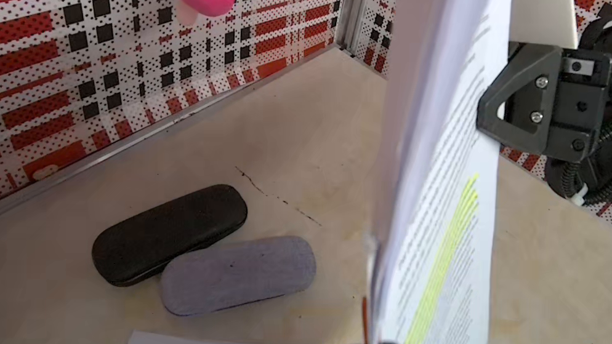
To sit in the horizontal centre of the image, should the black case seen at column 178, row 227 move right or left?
Right.
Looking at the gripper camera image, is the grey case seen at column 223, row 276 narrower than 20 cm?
Yes.
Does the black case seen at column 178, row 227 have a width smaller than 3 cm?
No.
